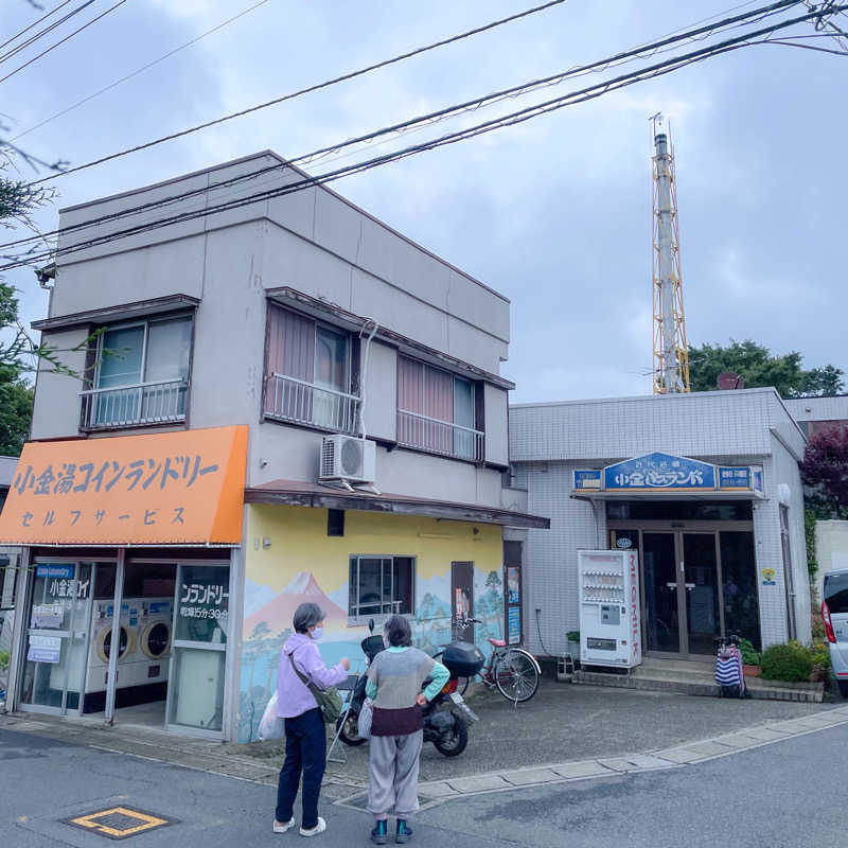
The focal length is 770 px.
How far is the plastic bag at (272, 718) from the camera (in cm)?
625.0
